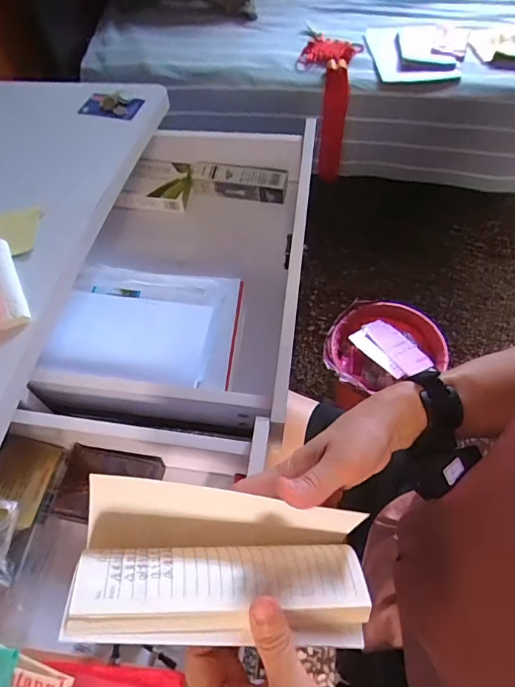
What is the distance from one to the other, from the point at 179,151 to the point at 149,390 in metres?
0.43

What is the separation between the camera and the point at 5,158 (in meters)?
0.72

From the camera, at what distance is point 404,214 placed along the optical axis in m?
1.44

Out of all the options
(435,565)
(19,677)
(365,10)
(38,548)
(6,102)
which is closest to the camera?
(435,565)

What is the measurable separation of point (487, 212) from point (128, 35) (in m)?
1.23

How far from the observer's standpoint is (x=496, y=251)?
57.46 inches

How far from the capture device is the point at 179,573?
0.951ft

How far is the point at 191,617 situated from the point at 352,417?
7.13 inches

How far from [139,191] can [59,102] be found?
169 millimetres

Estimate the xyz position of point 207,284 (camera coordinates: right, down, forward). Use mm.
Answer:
(-71, -84, 624)

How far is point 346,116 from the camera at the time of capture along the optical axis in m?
1.14

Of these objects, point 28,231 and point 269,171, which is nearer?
point 28,231

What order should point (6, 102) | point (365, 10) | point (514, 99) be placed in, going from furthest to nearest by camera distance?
1. point (365, 10)
2. point (514, 99)
3. point (6, 102)

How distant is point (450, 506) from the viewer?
0.33m

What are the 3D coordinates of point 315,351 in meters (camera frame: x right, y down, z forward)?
(0.176, 0.024, 1.346)

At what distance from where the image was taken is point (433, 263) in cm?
144.1

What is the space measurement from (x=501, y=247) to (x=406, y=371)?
80.3 cm

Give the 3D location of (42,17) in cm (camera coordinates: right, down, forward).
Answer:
(-55.5, -84.3, 113.6)

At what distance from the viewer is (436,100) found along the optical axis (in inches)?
42.00

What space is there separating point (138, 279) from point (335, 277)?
0.97 meters

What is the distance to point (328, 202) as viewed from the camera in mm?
1386

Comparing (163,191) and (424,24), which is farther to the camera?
(424,24)

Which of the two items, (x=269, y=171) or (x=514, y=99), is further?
(x=514, y=99)
